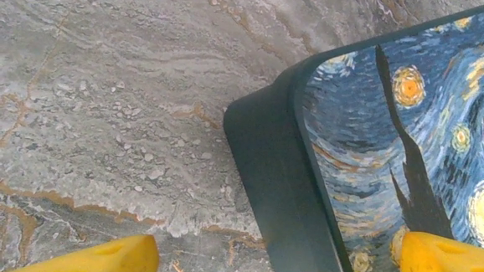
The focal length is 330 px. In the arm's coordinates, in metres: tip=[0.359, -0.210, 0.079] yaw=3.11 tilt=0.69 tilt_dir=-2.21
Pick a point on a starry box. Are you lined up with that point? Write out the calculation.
Starry box: at (391, 135)
Where the gripper would land if it went straight down: (219, 219)
Offset right in the picture ≈ 0.033 m
Offset up in the picture ≈ 0.033 m
Picture right, in the arm's axes = (cos(yaw), sin(yaw)) = (cos(3.11), sin(3.11)) = (-1.000, 0.032)
Picture up, in the arm's axes = (-sin(yaw), cos(yaw)) = (-0.032, -1.000)
Move = offset right × picture right + offset up × picture up = 0.033 × (-1.000, 0.032) + 0.033 × (-0.032, -1.000) = (-0.034, -0.032) m
Goal = tip + move = (0.359, -0.210) + (-0.034, -0.032) = (0.325, -0.242) m
Distance to move = √((-0.034)² + (-0.032)²) = 0.047 m
Lined up (within 0.02 m)? 0.047 ≥ 0.02, so no
